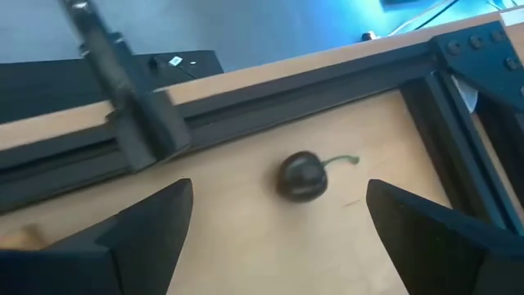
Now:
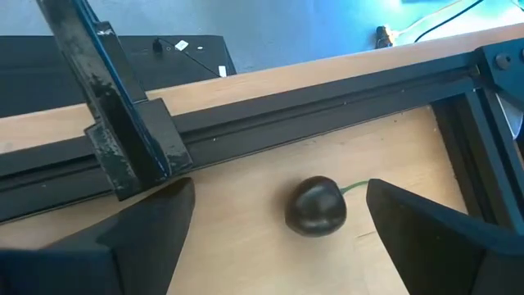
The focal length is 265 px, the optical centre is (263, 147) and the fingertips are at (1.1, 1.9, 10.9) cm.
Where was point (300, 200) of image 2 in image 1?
[287, 171]
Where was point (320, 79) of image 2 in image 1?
[295, 70]
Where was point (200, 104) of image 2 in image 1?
[198, 94]
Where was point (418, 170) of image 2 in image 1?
[393, 146]
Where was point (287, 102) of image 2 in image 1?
[270, 91]
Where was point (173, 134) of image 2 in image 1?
[177, 119]
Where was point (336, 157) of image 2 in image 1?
[317, 137]
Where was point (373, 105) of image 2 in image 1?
[344, 90]
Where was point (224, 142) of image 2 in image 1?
[219, 125]
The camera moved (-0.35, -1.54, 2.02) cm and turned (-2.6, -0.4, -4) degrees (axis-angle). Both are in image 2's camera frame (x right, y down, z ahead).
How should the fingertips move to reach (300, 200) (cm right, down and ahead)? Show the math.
In image 1: (287, 171)
Lens distortion: small
Corrected for the turn = (287, 171) rotated by (2.6, 0.4, 4) degrees = (287, 161)
Disparity in y = 161 − 200 = -39 px
Pixels from centre = 161 − 147 = 14 px
Depth = (focal length × move down − pixels from centre × move ahead) / disparity = (265 × (-1.54) − 14 × 2.02) / (-39) = (-408.1 − 28.28) / (-39) = -436.38 / (-39) = 11.2 cm
Right of the camera = (x − centre x) × depth / focal length = (300 − 263) × 11.2 / 265 = 1.6 cm
Down from the camera = (y − centre y) × depth / focal length = (200 − 147) × 11.2 / 265 = 2.2 cm
Offset = (right, down, depth) − fingertips = (1.6, 2.2, 11.2) − (1.1, 1.9, 10.9) = (0.5, 0.3, 0.3) cm
Would closing now pinch that exact spot? yes
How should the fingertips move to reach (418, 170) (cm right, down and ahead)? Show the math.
In image 1: (393, 146)
Lens distortion: small
Corrected for the turn = (393, 146) rotated by (2.6, 0.4, 4) degrees = (396, 143)
Disparity in y = 143 − 170 = -27 px
Pixels from centre = 143 − 147 = -4 px
Depth = (focal length × move down − pixels from centre × move ahead) / disparity = (265 × (-1.54) − (-4) × 2.02) / (-27) = (-408.1 − (-8.08)) / (-27) = -400.02 / (-27) = 14.8 cm
Right of the camera = (x − centre x) × depth / focal length = (418 − 263) × 14.8 / 265 = 8.7 cm
Down from the camera = (y − centre y) × depth / focal length = (170 − 147) × 14.8 / 265 = 1.3 cm
Offset = (right, down, depth) − fingertips = (8.7, 1.3, 14.8) − (1.1, 1.9, 10.9) = (7.6, -0.6, 3.9) cm
Would closing now pinch that exact spot? no
